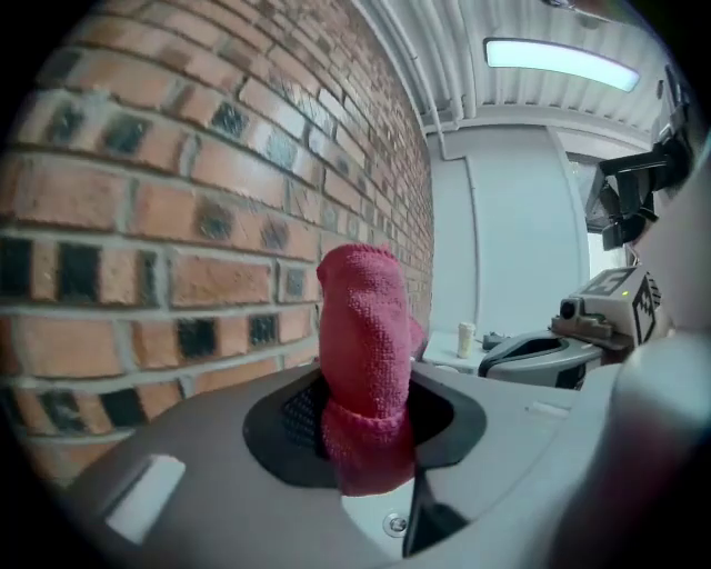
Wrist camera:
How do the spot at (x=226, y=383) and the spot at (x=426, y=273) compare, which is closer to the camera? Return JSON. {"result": "spot at (x=226, y=383)"}
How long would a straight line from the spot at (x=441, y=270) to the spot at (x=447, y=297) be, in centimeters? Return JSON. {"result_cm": 22.7}
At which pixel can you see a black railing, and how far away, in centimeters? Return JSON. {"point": null, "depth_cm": null}
